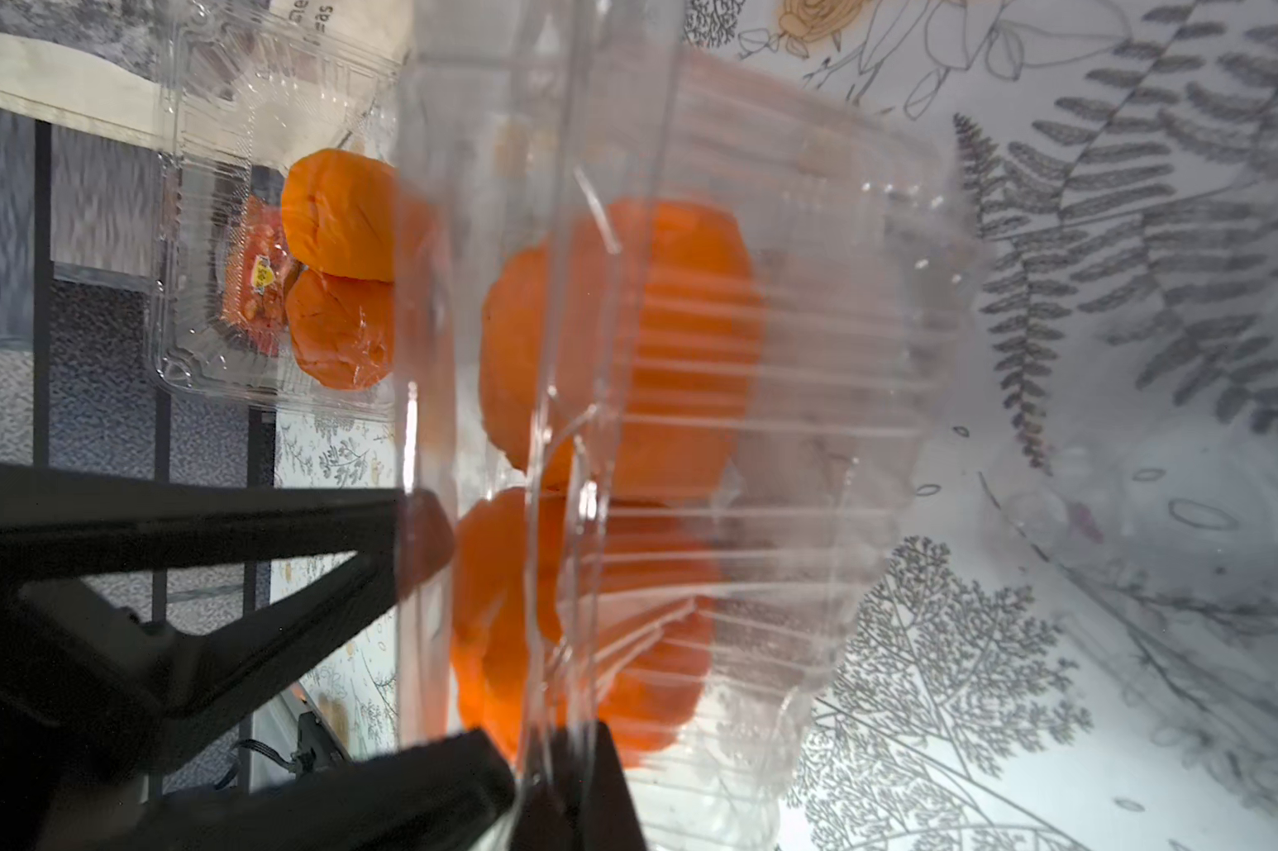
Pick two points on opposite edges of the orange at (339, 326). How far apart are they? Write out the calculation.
True size ≈ 5.9 cm
Opposite edges: (339, 277), (339, 389)
Size in the image = 389 − 277 = 112 px
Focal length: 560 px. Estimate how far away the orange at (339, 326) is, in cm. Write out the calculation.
Distance from the camera = focal length × true size ÷ size in the image = 560 × 5.9 ÷ 112 = 29.5 cm
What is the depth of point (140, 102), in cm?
40.6
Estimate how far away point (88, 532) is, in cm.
8.6
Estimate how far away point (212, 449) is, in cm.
60.4
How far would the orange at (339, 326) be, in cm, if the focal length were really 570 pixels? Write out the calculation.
Distance from the camera = focal length × true size ÷ size in the image = 570 × 5.9 ÷ 112 = 30.0 cm
